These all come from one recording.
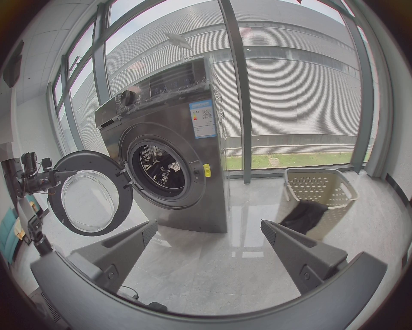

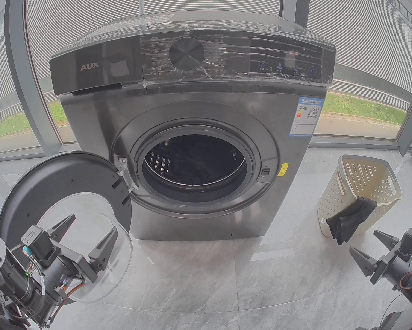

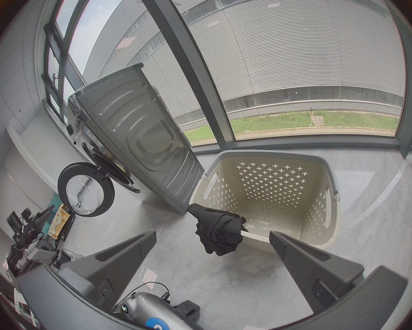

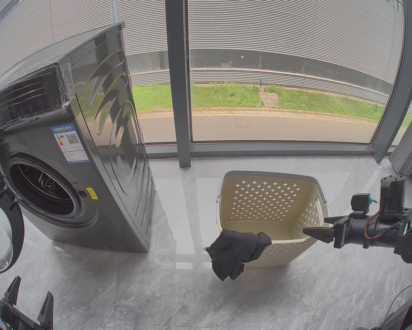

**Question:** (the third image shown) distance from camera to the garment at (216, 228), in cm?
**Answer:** 28.0

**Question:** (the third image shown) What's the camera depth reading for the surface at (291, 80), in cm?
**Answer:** 51.1

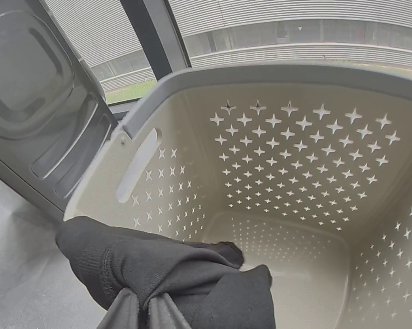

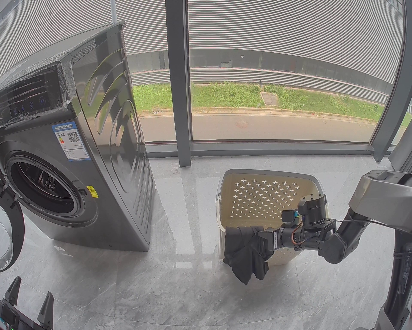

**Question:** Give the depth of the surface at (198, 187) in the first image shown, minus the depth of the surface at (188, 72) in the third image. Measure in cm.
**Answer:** -10.3

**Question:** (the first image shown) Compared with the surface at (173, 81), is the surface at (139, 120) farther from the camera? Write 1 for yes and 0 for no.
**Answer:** 1

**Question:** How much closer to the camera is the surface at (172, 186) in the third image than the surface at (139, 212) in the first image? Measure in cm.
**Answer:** 21.0

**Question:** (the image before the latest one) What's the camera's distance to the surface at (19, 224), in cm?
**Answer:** 60.4

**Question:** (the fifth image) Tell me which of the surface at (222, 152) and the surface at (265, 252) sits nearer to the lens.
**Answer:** surface at (222, 152)

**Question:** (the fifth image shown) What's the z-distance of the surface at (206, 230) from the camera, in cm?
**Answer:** 47.7

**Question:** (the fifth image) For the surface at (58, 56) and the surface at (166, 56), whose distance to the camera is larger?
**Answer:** surface at (166, 56)

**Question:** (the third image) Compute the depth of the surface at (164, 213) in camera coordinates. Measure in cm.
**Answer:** 84.5

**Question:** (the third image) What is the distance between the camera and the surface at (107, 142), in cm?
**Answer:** 38.9

